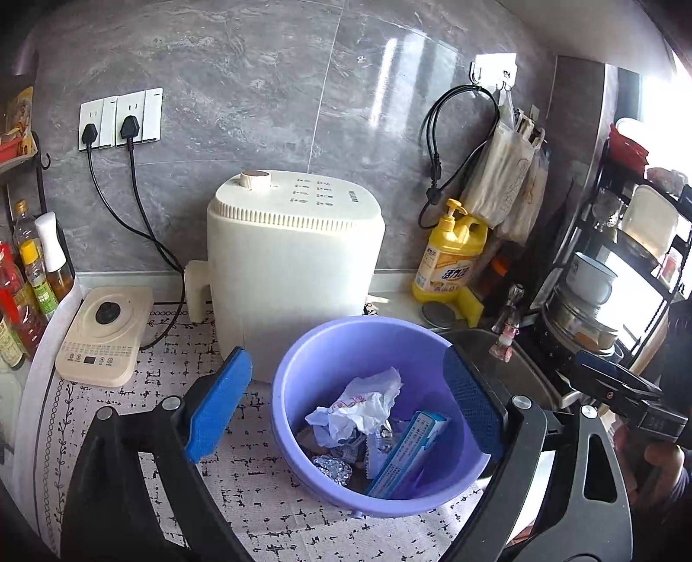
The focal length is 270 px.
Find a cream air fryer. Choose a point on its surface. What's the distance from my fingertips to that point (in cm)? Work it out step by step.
Where the fingertips would meet: pixel (345, 346), depth ≈ 13.1 cm
Cream air fryer: pixel (294, 242), depth ≈ 23.5 cm
Ahead = object depth − fingertip depth = 23.5 − 13.1 = 10.4 cm
Right of the fingertips ≈ -4.6 cm
Down from the fingertips ≈ -6.6 cm
Distance = √(ahead² + right² + down²) = √(10.4² + (-4.6)² + (-6.6)²) = 13.1 cm
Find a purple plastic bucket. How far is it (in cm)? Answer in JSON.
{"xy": [342, 350], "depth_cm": 25.5}
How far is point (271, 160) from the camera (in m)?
0.395
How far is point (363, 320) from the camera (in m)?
0.258
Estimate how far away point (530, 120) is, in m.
0.416
